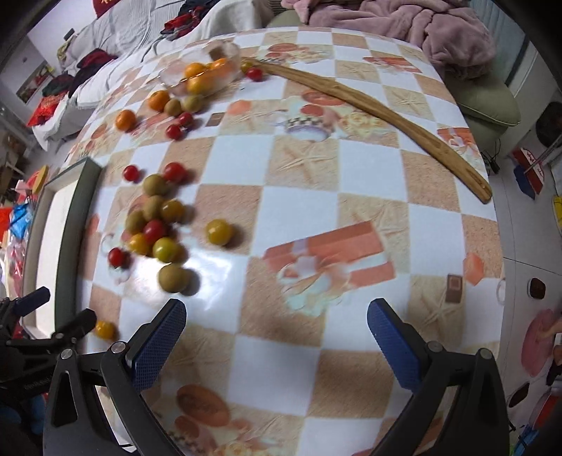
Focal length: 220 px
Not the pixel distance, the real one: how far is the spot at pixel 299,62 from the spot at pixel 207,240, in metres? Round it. It comes to 0.29 m.
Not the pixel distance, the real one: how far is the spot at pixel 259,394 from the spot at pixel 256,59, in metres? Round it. It comes to 0.42 m.
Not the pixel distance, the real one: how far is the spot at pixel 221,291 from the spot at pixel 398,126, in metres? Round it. It comes to 0.24 m.
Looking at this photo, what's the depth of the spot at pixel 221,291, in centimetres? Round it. Depth: 17 cm.
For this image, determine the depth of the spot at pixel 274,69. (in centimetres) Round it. 23 cm from the camera.
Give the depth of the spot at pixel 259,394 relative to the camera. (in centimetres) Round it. The depth is 14 cm.
